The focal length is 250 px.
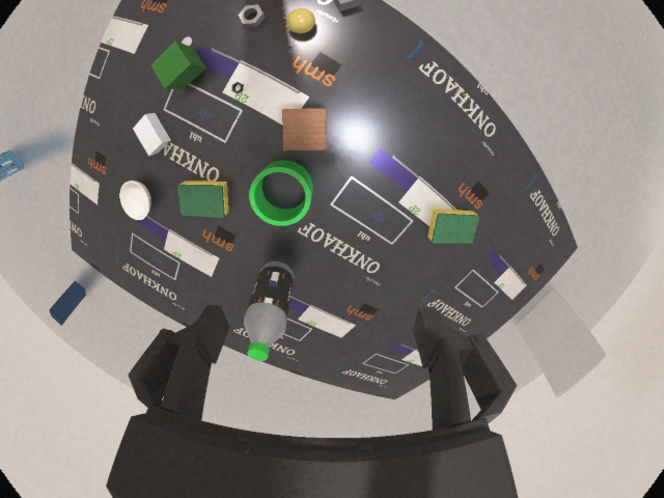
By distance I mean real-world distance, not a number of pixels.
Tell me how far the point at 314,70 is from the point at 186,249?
40.5 cm

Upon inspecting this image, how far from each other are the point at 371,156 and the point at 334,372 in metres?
0.604

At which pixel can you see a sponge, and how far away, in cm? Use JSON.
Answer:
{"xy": [203, 198], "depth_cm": 36.3}

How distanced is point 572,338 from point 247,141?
7.656 ft

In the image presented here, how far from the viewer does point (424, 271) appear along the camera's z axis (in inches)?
18.89

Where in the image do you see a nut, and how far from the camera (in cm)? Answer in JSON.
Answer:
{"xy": [234, 85], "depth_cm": 29.1}

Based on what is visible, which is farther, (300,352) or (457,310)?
(300,352)

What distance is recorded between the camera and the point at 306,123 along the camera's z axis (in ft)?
0.936

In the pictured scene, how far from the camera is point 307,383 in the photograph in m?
2.049

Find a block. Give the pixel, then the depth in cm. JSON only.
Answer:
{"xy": [304, 129], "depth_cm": 28.9}

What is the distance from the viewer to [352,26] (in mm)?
253

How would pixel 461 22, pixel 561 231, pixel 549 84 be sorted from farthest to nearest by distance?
1. pixel 549 84
2. pixel 461 22
3. pixel 561 231

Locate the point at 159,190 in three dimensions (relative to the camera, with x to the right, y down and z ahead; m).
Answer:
(-0.323, -0.109, 0.375)

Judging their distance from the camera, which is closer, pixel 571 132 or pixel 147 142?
pixel 147 142

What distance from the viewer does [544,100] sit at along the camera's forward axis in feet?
2.675

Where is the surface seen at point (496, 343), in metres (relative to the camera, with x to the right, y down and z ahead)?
(1.564, 0.903, 1.874)

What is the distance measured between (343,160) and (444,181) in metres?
0.175

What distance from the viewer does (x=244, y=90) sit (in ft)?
0.988

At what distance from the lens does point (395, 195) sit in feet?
1.299

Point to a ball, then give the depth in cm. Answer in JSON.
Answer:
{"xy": [300, 21], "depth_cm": 22.2}

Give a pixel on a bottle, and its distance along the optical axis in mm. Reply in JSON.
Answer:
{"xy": [268, 308], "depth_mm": 356}

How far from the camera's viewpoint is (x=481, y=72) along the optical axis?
2.615 ft
